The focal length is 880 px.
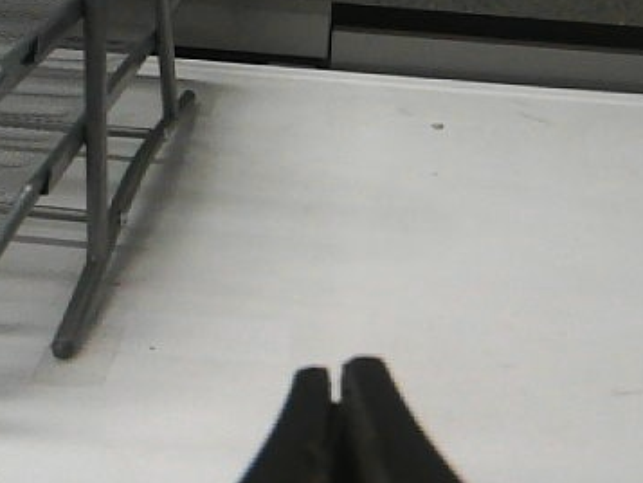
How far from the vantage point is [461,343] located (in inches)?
16.34

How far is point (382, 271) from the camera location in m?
0.461

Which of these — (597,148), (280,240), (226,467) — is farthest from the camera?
(597,148)

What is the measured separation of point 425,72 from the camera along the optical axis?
689mm

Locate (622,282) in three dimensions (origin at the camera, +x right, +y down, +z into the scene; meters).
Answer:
(0.157, 0.021, 0.466)

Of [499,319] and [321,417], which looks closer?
[321,417]

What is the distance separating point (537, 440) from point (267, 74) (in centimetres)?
39.3

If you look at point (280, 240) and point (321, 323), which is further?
point (280, 240)

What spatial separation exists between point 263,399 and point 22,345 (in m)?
0.111

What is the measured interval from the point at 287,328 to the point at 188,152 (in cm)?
18.6

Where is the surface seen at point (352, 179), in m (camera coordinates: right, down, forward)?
(0.019, -0.038, 0.544)

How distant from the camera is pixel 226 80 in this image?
0.658 meters

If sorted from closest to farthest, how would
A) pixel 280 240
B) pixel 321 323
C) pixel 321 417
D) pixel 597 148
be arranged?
pixel 321 417
pixel 321 323
pixel 280 240
pixel 597 148

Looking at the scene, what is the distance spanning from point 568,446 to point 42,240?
0.277 metres

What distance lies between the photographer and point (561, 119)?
63.6 cm

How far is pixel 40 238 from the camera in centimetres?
46.5

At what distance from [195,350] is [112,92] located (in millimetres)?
142

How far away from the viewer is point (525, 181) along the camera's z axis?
1.820ft

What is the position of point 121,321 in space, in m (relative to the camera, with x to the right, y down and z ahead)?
(-0.092, 0.037, 0.413)

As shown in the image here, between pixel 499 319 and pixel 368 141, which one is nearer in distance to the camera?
pixel 499 319

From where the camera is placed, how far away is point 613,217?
52.2 centimetres

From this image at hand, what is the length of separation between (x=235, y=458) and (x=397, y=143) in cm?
29.3

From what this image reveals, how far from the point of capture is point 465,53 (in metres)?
0.677
